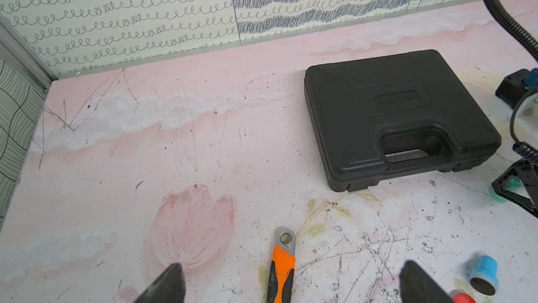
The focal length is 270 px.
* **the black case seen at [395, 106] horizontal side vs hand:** right
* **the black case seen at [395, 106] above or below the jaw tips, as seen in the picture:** above
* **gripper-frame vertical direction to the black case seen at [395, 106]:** down
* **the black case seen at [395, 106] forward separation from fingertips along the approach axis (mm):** 289
